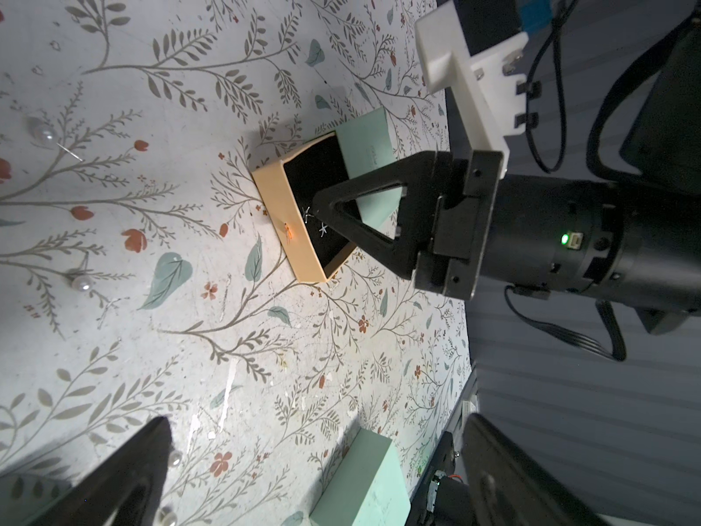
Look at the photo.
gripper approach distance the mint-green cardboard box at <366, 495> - 8 centimetres.
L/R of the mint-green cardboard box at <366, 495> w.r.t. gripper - Right.
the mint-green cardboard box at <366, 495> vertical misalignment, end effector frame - Down: 19 centimetres.
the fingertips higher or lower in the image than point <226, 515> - Higher.
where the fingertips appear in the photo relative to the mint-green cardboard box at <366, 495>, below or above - Above.
